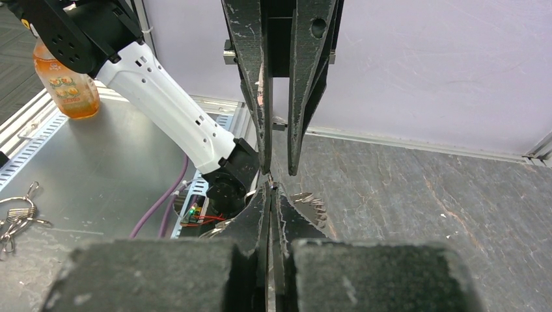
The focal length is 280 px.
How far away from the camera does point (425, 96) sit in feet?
2.179

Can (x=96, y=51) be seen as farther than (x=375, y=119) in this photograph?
No

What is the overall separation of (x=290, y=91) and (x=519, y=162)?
80.4cm

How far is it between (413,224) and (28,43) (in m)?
2.990

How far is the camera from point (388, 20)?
553mm

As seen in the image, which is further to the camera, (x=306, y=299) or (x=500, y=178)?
(x=500, y=178)

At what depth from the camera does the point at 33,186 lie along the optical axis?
527 mm

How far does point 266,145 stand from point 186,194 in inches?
16.92

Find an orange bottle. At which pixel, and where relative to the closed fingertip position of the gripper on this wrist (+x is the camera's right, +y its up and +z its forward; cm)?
(66, 85), offset (-43.5, 16.7, 43.4)

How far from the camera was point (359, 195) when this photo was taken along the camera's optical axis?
1.895ft

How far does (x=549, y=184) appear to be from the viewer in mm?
642

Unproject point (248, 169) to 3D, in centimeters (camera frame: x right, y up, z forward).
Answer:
(-4.0, -2.0, 44.5)

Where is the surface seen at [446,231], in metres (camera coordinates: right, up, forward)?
(0.332, -0.143, 0.538)

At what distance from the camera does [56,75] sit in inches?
22.20

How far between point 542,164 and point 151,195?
936 millimetres

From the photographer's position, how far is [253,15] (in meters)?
0.139

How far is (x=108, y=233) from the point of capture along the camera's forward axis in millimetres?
480
